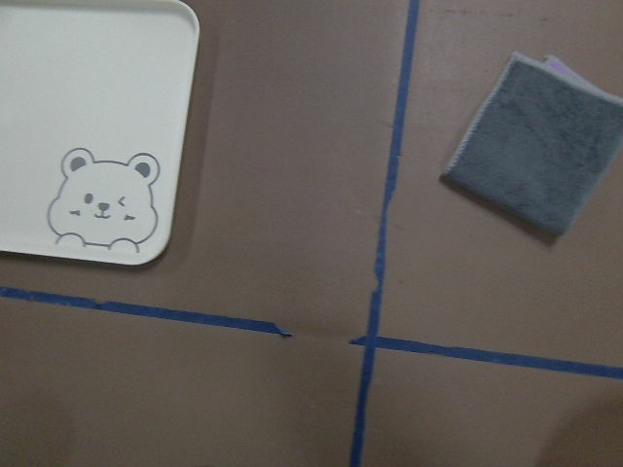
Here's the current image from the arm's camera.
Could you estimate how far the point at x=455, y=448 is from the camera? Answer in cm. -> 39.7 cm
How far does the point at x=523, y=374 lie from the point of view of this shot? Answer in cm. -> 39.9 cm
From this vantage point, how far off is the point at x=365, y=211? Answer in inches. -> 16.7 in
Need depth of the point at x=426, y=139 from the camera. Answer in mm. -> 427 mm
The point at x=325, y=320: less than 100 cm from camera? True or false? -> true
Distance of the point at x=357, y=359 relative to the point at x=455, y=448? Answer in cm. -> 11.4 cm
